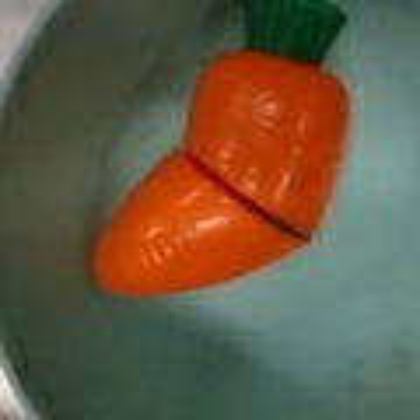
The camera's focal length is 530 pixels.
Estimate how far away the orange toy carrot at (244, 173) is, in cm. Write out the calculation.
True size ~ 6.6 cm
Edges: (171, 292), (342, 19)
Size in pixels = sqrt((342 - 171)**2 + (292 - 19)**2) = 322 px
Depth = focal length * true size / size in pixels = 530 * 6.6 / 322 = 10.9 cm
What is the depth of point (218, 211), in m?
0.107
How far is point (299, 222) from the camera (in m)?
0.109
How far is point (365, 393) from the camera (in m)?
0.145
